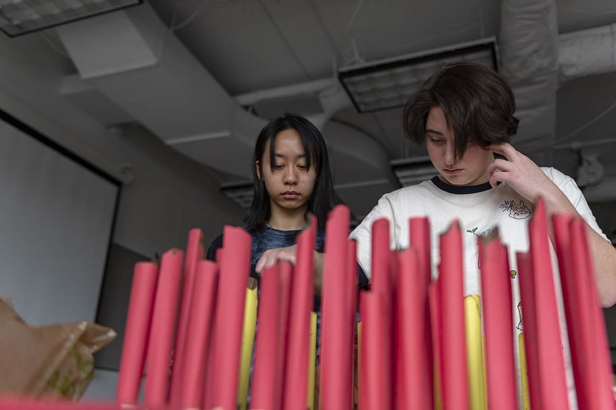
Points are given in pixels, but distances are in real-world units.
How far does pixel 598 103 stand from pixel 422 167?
137 centimetres

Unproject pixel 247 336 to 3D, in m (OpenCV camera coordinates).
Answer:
(-0.06, 0.13, 0.49)

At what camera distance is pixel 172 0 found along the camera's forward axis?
2.89m

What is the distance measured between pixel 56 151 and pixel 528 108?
3003 millimetres

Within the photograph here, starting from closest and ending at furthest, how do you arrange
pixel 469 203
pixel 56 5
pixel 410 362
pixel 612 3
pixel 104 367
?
pixel 410 362 → pixel 469 203 → pixel 56 5 → pixel 612 3 → pixel 104 367

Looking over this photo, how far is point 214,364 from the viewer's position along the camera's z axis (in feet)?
1.26

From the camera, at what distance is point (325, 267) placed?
39 cm

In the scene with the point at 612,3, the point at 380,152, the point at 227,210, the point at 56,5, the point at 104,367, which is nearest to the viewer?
the point at 56,5

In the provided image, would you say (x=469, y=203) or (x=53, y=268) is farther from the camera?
(x=53, y=268)

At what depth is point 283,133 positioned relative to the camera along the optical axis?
1.17 meters

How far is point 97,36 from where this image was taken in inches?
104

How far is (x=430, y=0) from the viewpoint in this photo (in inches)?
111

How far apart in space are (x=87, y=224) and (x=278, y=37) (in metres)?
1.81

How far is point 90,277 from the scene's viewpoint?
3.35 m

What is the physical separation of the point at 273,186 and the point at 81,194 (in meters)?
2.70

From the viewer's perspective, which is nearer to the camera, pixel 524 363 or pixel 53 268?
pixel 524 363

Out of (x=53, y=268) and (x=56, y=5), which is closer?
(x=56, y=5)

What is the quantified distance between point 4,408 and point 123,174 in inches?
146

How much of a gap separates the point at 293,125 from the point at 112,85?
6.80ft

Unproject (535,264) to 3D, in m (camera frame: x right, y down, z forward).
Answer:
(0.17, 0.04, 0.36)

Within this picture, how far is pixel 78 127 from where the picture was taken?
11.5 ft

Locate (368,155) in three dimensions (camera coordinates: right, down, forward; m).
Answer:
(0.51, -0.41, 4.08)

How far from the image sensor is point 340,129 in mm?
3939
